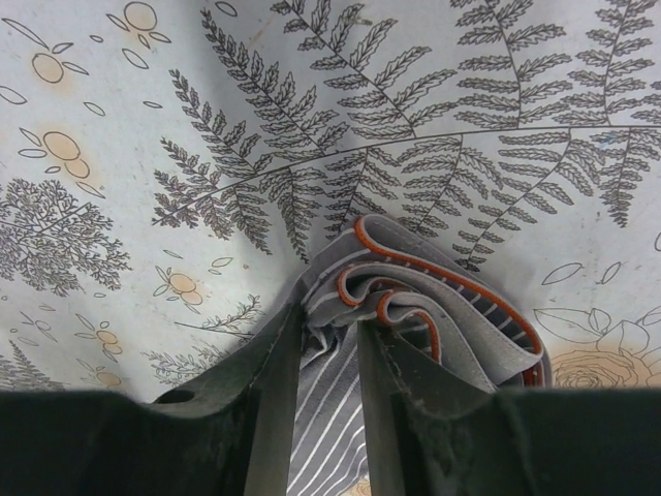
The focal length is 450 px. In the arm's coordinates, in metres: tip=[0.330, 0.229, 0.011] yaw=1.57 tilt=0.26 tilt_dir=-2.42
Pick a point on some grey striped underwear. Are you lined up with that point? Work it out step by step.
Grey striped underwear: at (379, 278)
Going straight down, the gripper lands at: (328, 308)
Error right in the image ~ 0.017 m
Error up in the image ~ 0.015 m
Image right, in the arm's axes = (cos(yaw), sin(yaw)) = (cos(1.57), sin(1.57)) = (0.001, 1.000)
Image up, in the arm's axes = (-sin(yaw), cos(yaw)) = (-1.000, 0.001)
Move = error right * image right + error up * image up = 0.017 * (0.001, 1.000) + 0.015 * (-1.000, 0.001) = (-0.015, 0.017) m
Target = tip + move = (0.330, 0.229) + (-0.015, 0.017) = (0.315, 0.246) m
Distance to move = sqrt((-0.015)**2 + 0.017**2) = 0.023 m
Lined up (within 0.02 m)? 0.023 >= 0.02, so no
